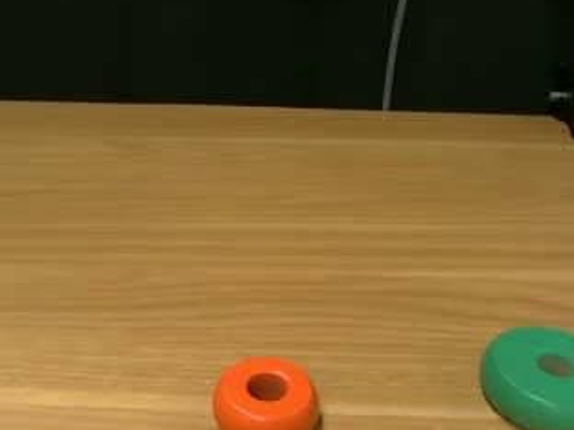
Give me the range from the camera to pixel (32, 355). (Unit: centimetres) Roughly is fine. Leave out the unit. 32
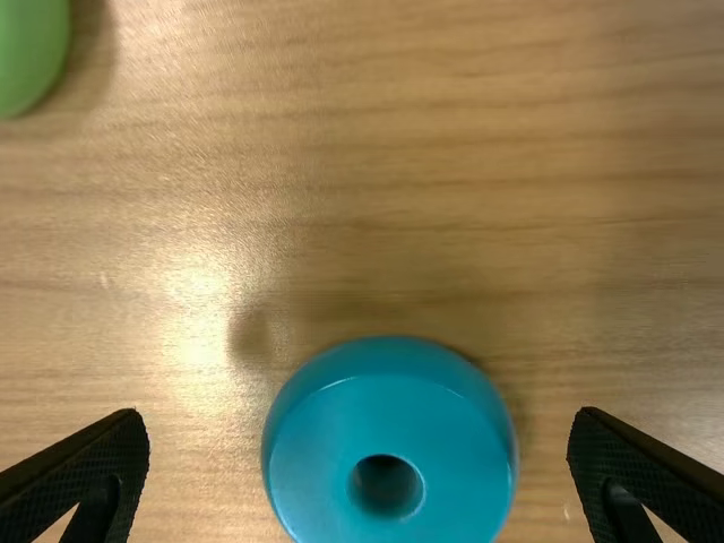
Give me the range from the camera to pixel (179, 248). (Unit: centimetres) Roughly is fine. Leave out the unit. 12
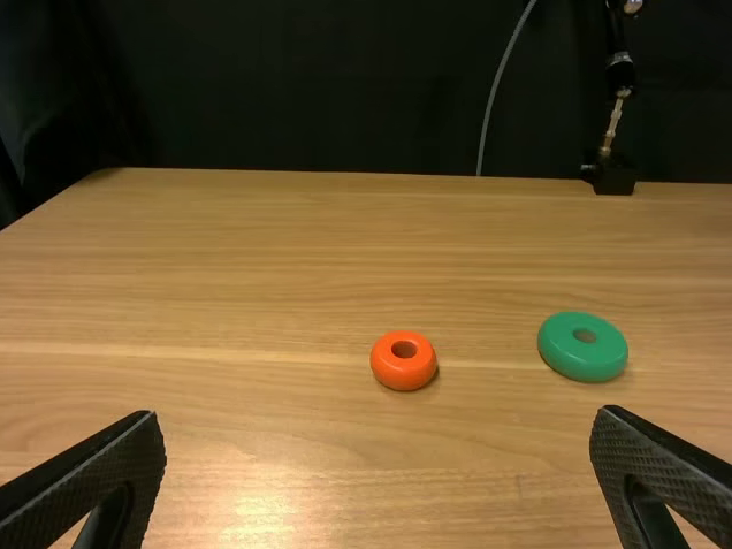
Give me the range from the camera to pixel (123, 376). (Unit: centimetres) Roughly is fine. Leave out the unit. 30
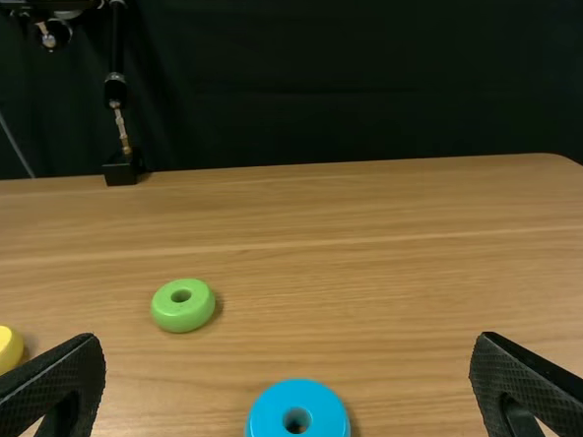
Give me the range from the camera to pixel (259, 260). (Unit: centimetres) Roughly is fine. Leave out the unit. 40
